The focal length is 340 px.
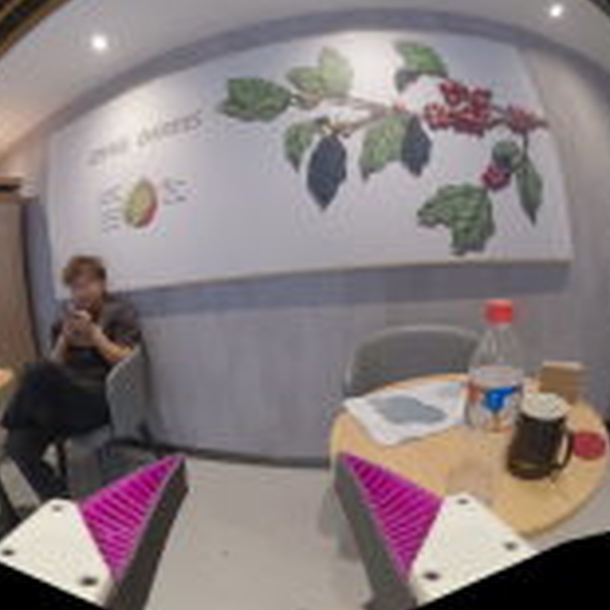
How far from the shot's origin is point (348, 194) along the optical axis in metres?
1.47

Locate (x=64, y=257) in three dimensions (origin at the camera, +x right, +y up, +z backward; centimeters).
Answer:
(-146.5, 32.4, -174.3)

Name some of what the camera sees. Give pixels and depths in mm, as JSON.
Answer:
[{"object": "round wooden table", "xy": [411, 454], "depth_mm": 493}, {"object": "seated person", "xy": [72, 356], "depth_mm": 1459}, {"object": "mural wall", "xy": [332, 147], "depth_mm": 1443}, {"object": "grey chair", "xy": [411, 356], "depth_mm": 1389}, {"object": "dark mug", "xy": [541, 438], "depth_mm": 353}]

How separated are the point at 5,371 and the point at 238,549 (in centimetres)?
125.2

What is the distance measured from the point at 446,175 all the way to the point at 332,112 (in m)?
0.59

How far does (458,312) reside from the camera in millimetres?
1504

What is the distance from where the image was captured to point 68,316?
53.99 inches

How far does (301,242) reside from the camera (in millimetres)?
1532

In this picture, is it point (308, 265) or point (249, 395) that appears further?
point (249, 395)

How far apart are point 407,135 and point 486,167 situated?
0.40 m

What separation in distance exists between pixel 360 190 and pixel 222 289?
2.652ft

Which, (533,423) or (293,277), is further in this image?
(293,277)

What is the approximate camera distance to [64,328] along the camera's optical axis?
1.38 meters

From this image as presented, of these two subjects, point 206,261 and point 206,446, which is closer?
point 206,261

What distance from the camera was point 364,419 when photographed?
63.9 cm

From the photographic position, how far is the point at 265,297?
1640 mm

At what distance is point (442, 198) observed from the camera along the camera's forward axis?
140.5cm

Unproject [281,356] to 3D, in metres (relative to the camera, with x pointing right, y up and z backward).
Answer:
(-0.113, -0.249, -1.673)
